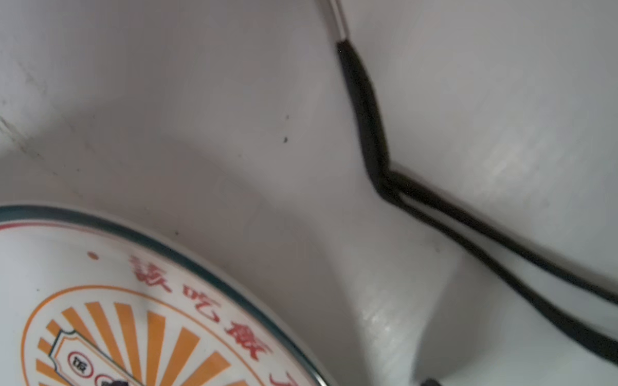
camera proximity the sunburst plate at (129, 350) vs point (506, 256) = Point (506, 256)
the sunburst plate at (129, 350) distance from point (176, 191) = 2.3 inches
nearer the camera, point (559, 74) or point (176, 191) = Point (559, 74)
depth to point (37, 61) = 3.5 inches
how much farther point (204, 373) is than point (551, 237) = 1.1 inches
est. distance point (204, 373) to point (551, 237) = 4.1 inches
